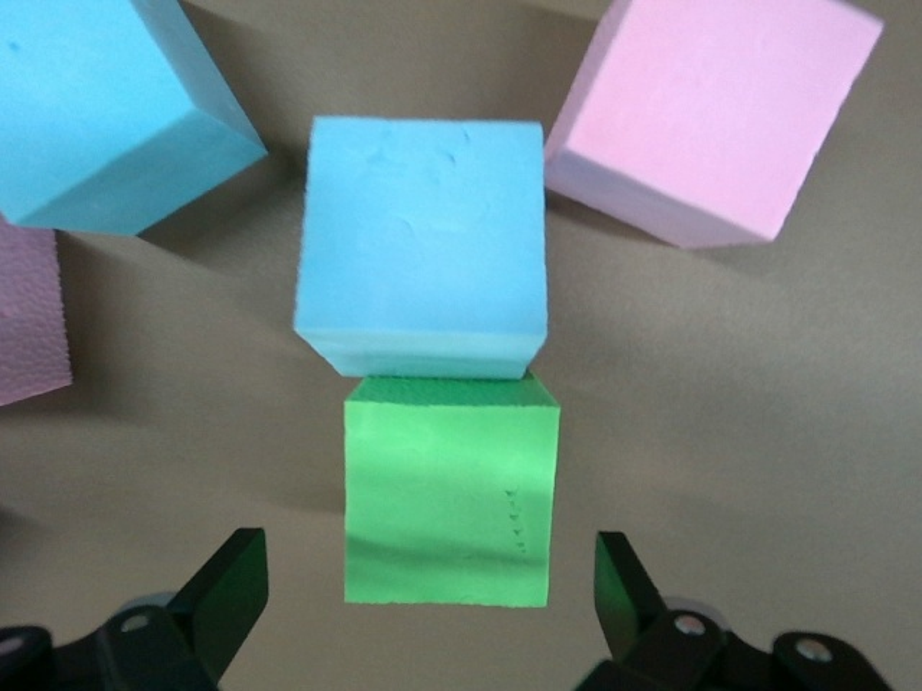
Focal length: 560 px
**How far do the arm's fingertips sit from the pink block at <702, 107>?**
That's about 145 mm.

**How far do the arm's fingertips sit from the green block at <450, 457>?**
That's about 40 mm.

**How far do the arm's fingertips sit from the light blue block at <424, 279>?**
That's about 85 mm.

